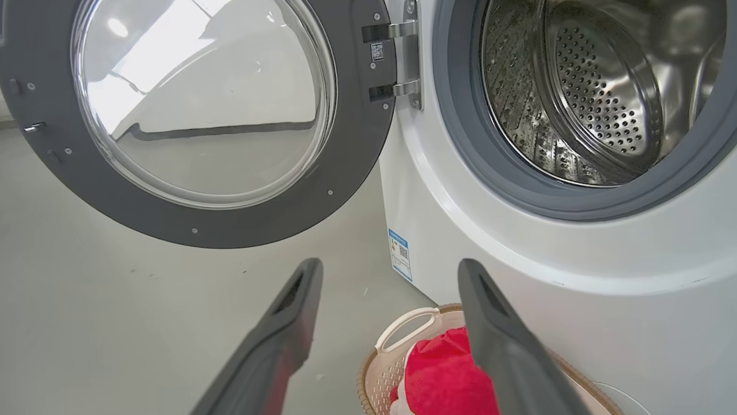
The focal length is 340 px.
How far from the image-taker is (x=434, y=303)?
740 mm

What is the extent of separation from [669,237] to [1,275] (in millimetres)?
1712

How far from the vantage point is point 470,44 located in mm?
500

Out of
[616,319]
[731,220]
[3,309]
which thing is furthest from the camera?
[3,309]

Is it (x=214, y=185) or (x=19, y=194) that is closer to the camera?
(x=214, y=185)

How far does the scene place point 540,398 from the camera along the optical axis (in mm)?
60

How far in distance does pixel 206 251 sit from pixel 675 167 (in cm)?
111.6

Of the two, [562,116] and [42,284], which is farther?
[42,284]

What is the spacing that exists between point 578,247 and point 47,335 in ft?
3.899

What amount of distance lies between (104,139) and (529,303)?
0.582 meters

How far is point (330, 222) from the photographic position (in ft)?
3.655

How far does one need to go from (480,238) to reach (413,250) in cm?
19.8

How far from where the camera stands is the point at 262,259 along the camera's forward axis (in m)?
1.005

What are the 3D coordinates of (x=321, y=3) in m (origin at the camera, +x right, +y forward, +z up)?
(-0.059, 0.452, 0.253)

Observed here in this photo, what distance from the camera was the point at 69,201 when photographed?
1.518 m

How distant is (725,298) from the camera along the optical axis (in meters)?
0.269

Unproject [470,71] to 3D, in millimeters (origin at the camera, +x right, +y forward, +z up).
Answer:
(152, 524, 201)

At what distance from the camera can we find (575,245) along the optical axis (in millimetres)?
401

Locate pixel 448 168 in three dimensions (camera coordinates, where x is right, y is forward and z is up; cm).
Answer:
(12.6, 54.8, 6.1)

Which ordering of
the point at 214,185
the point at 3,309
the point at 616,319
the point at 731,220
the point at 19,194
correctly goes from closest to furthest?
the point at 731,220, the point at 616,319, the point at 214,185, the point at 3,309, the point at 19,194

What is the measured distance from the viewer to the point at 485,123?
1.775ft

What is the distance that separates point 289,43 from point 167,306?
756 mm
